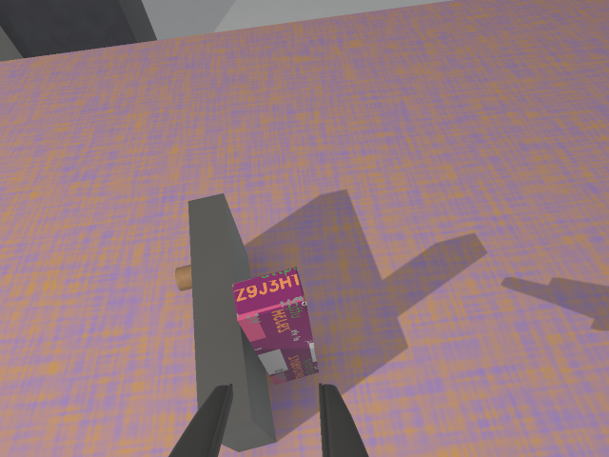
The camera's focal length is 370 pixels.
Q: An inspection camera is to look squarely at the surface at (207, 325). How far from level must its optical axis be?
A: About 90 deg
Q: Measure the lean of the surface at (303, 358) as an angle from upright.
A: About 0 deg
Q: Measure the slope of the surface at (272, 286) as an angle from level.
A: About 0 deg
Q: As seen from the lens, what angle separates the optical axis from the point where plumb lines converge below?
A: About 36 deg
